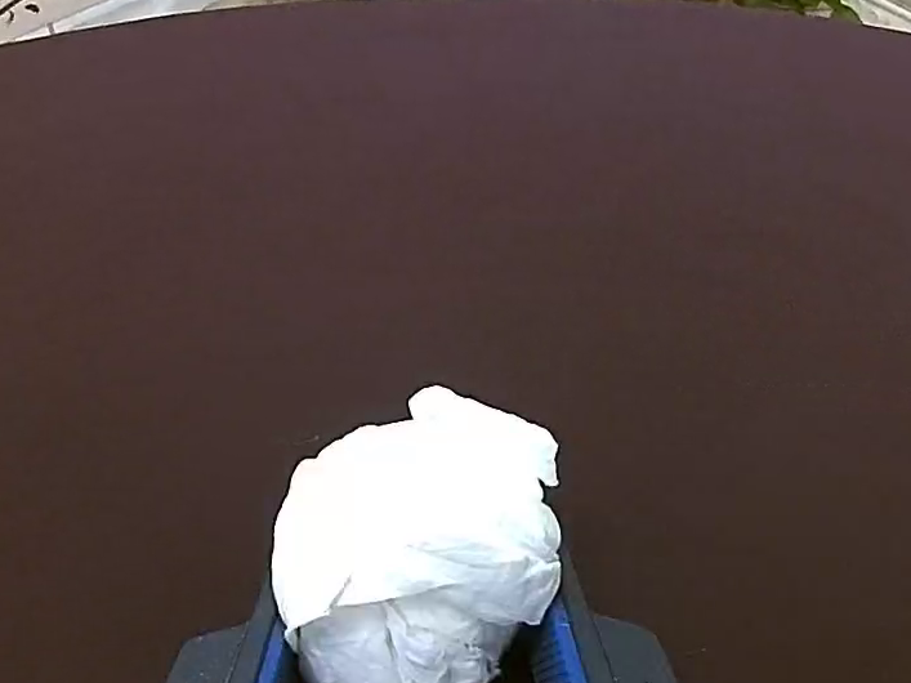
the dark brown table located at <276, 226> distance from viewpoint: 18.4 cm
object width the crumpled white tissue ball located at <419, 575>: 3.7 cm
